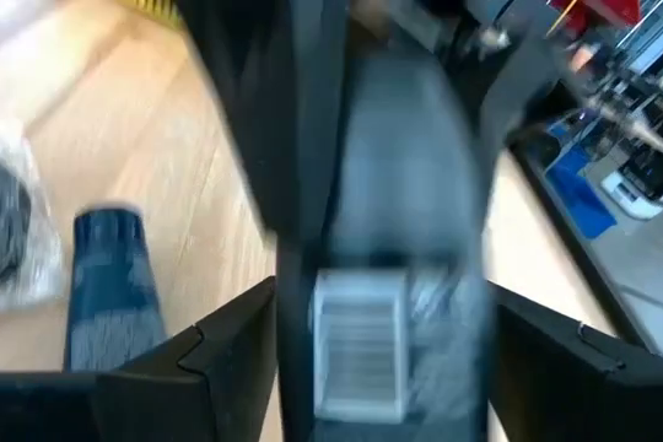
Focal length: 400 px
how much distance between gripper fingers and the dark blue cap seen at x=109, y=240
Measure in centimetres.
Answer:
11.9 cm
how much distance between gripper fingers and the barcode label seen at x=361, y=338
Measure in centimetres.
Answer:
3.3 cm
